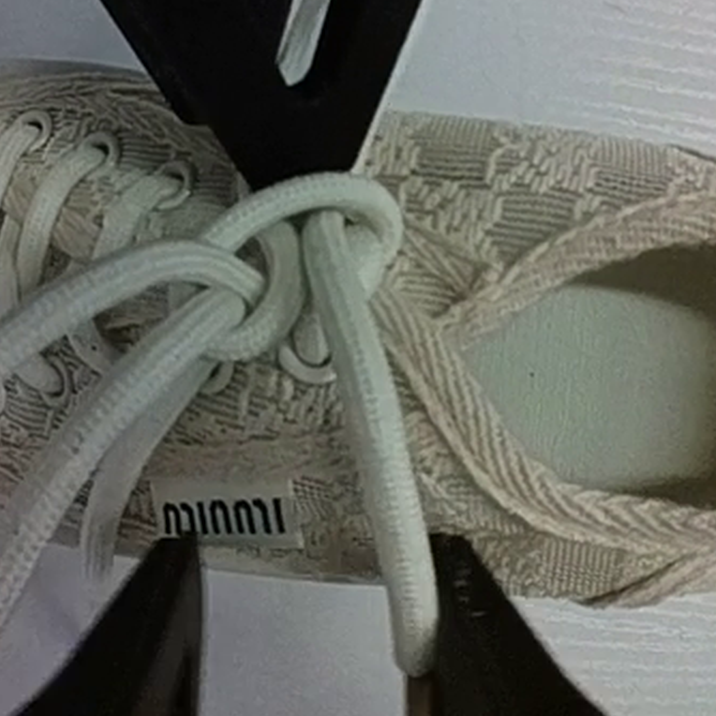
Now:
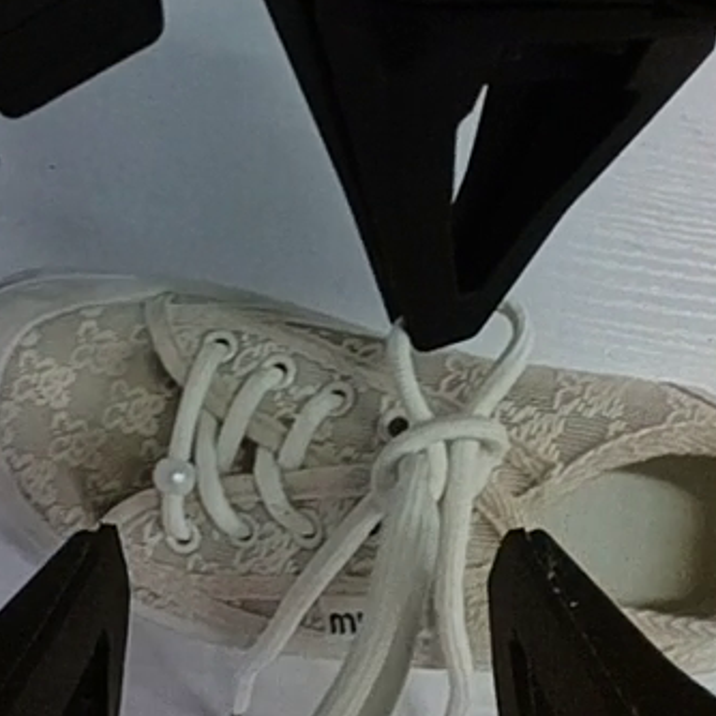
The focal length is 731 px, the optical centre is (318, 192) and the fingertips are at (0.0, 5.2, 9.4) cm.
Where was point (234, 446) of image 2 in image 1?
[38, 261]
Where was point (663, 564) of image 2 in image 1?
[670, 426]
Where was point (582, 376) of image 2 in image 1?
[531, 129]
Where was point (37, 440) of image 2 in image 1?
out of view
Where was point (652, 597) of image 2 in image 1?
[659, 474]
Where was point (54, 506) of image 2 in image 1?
out of view
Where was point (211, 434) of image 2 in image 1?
[11, 246]
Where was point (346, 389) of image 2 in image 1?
[183, 169]
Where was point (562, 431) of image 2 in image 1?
[501, 218]
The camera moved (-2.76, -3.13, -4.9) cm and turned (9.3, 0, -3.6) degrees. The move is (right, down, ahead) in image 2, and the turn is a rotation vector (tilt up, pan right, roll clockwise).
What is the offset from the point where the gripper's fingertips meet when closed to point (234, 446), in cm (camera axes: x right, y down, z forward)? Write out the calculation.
Match in image 1: (38, 261)
Lens distortion: large, but it has little effect on this depth
With the camera's turn undone = (38, 261) rotated by (-9.3, 0, 3.6) degrees = (23, 365)
Parallax in x = 23 - 234 = -211 px
Pixels from centre = 23 - 318 = -295 px
Depth = (focal length * move right - pixels from centre * move ahead) / parallax = (731 * (-2.76) - (-295) * (-4.9)) / (-211) = (-2017.56 - 1445.5) / (-211) = -3463.06 / (-211) = 16.4 cm
Right of the camera: about -2.0 cm
Down from the camera: about 6.0 cm
From the fingertips = (right, down, depth) - fingertips = (-2.0, 6.0, 16.4) - (0.0, 5.2, 9.4) = (-2.0, 0.8, 7.0) cm
Is that point where the fingertips would close? no
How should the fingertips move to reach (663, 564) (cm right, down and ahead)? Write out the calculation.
Match in image 1: (670, 426)
Lens distortion: too large to triangulate
Depth: about 15.0 cm
Right of the camera: about 8.5 cm
Down from the camera: about 9.1 cm
From the fingertips = (right, down, depth) - fingertips = (8.5, 9.1, 15.0) - (0.0, 5.2, 9.4) = (8.5, 3.9, 5.6) cm
Is that point where the fingertips would close? no
